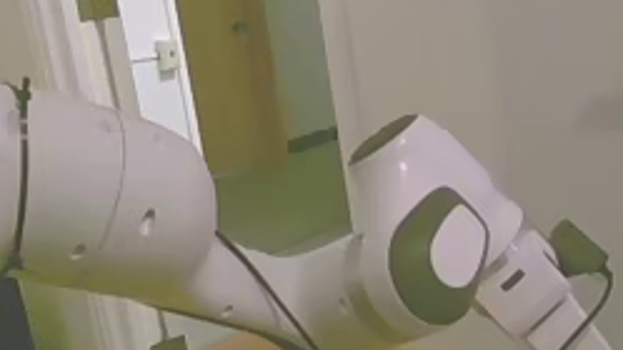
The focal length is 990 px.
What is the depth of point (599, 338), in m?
0.756
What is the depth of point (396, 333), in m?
0.721
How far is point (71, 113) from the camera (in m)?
0.538
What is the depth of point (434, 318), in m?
0.701
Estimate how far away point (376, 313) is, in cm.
70.9
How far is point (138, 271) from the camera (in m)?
0.562
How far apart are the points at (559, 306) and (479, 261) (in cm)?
8.2
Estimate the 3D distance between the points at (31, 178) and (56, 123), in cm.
3.4
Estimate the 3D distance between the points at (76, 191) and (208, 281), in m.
0.183
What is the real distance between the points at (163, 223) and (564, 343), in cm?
33.8
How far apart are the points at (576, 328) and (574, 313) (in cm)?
1.2
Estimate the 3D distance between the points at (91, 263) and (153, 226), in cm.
3.9
